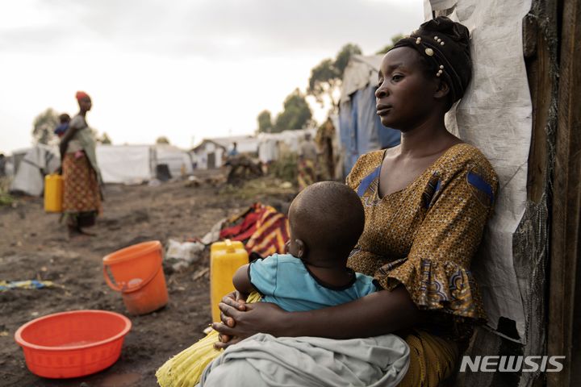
In this picture, how far from the camera is the yellow jerrycan seen at (223,270)? 2.60 m
